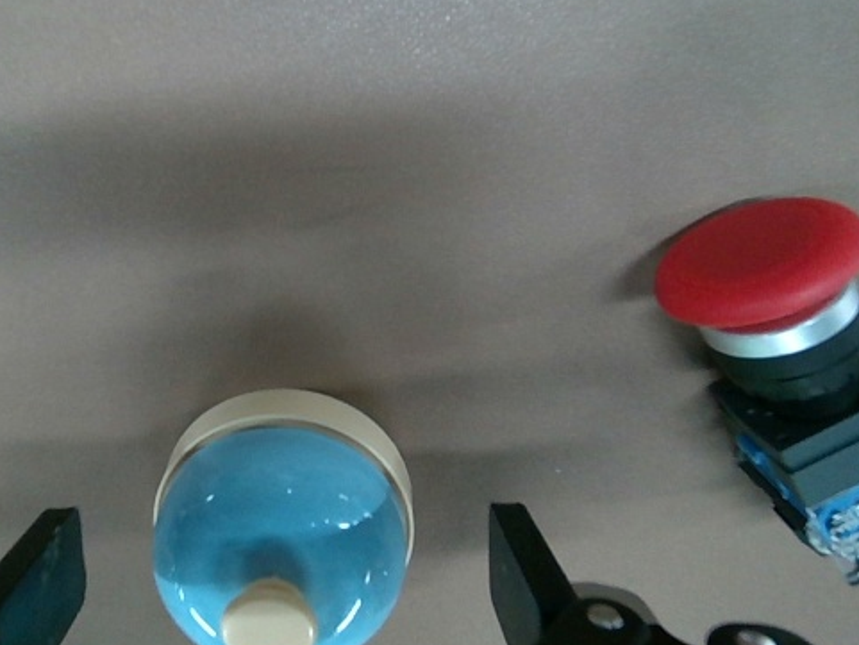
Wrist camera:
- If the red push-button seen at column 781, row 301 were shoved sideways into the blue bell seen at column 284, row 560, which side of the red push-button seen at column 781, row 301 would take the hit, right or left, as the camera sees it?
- left
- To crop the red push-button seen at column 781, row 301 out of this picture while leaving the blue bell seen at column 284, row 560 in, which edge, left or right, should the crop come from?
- right
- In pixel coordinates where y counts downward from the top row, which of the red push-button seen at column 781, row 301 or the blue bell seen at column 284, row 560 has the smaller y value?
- the red push-button
